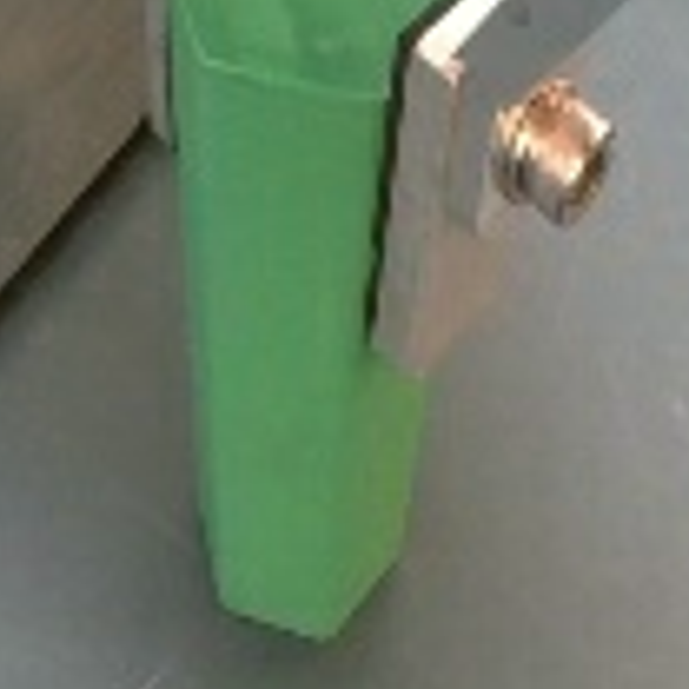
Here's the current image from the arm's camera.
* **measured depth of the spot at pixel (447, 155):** 12.0 centimetres
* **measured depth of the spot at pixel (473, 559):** 20.4 centimetres
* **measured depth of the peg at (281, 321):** 14.7 centimetres
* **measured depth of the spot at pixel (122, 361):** 22.5 centimetres
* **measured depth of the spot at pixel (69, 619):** 19.4 centimetres
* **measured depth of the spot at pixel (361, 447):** 16.7 centimetres
